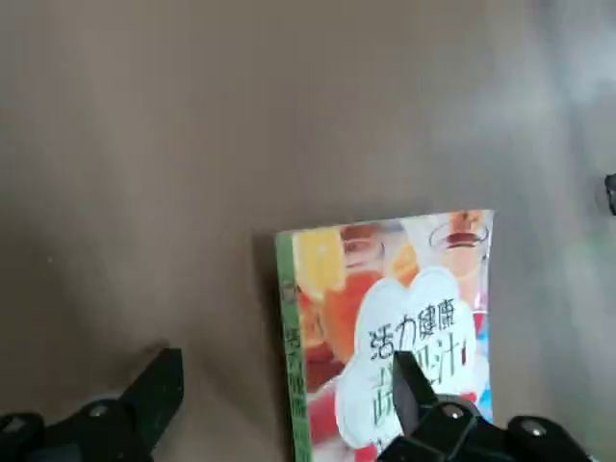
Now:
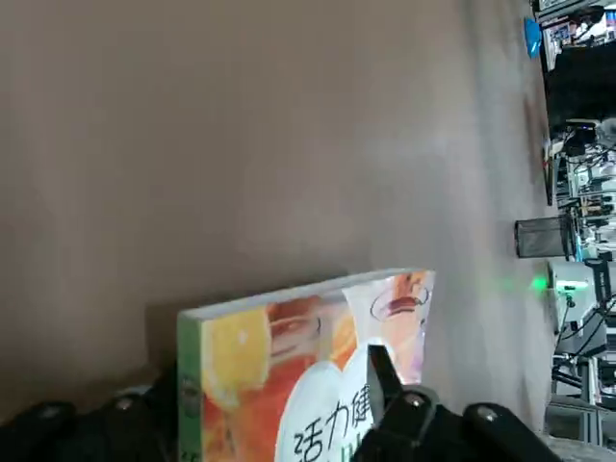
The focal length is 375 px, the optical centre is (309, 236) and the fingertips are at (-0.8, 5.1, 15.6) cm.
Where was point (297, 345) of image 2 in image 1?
[366, 262]
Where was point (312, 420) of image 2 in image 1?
[383, 324]
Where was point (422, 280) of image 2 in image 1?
[479, 218]
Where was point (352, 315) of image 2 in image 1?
[412, 243]
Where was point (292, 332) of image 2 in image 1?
[360, 251]
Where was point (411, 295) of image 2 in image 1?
[469, 232]
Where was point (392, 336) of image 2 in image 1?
[453, 267]
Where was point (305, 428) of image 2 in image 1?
[378, 330]
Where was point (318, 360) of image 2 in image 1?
[384, 277]
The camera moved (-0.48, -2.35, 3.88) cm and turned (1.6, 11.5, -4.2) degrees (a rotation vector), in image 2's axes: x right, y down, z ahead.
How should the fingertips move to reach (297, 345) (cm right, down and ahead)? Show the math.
Match in image 1: (366, 262)
Lens distortion: small
With the camera's turn undone = (366, 262) rotated by (-1.6, -11.5, 4.2) degrees = (288, 274)
Disparity in y = 274 - 345 = -71 px
Pixels from centre = 274 - 236 = 38 px
Depth = (focal length * move down - pixels from centre * move ahead) / disparity = (375 * (-2.35) - 38 * 3.88) / (-71) = (-881.25 - 147.44) / (-71) = -1028.69 / (-71) = 14.5 cm
Right of the camera = (x - centre x) * depth / focal length = (297 - 309) * 14.5 / 375 = -0.5 cm
Down from the camera = (y - centre y) * depth / focal length = (345 - 236) * 14.5 / 375 = 4.2 cm
From the fingertips = (right, down, depth) - fingertips = (-0.5, 4.2, 14.5) - (-0.8, 5.1, 15.6) = (0.3, -0.9, -1.1) cm
Between the fingers? yes
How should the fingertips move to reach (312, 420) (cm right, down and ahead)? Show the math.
Match in image 1: (383, 324)
Lens distortion: small
With the camera's turn undone = (383, 324) rotated by (-1.6, -11.5, 4.2) degrees = (300, 336)
Disparity in y = 336 - 420 = -84 px
Pixels from centre = 336 - 236 = 100 px
Depth = (focal length * move down - pixels from centre * move ahead) / disparity = (375 * (-2.35) - 100 * 3.88) / (-84) = (-881.25 - 388) / (-84) = -1269.25 / (-84) = 15.1 cm
Right of the camera = (x - centre x) * depth / focal length = (312 - 309) * 15.1 / 375 = 0.1 cm
Down from the camera = (y - centre y) * depth / focal length = (420 - 236) * 15.1 / 375 = 7.4 cm
From the fingertips = (right, down, depth) - fingertips = (0.1, 7.4, 15.1) - (-0.8, 5.1, 15.6) = (0.9, 2.3, -0.5) cm
Between the fingers? no
